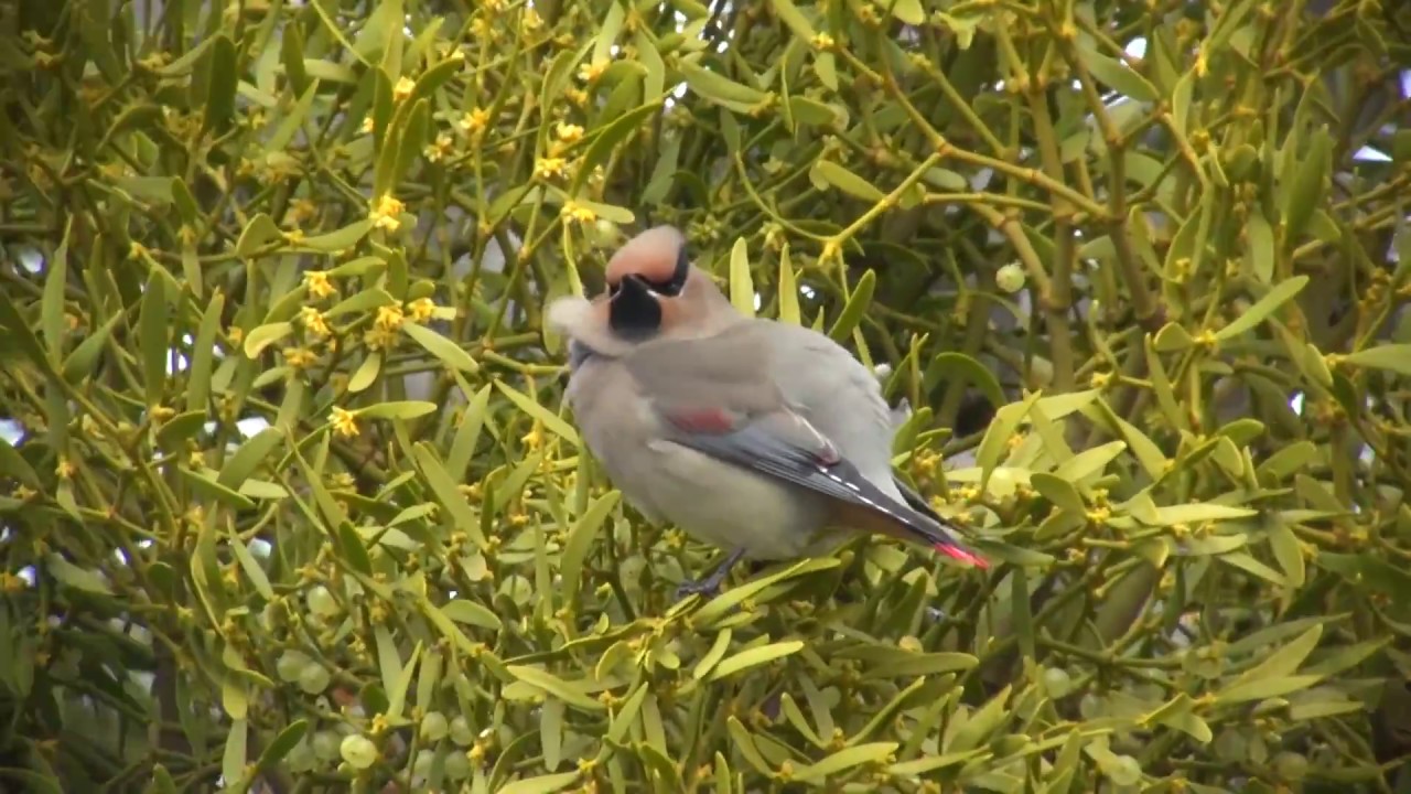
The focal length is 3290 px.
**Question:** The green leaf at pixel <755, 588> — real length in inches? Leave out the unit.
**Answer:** 1.6

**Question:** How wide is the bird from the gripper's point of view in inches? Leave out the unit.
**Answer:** 2.9

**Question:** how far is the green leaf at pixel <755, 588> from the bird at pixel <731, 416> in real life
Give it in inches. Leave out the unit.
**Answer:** 6.2

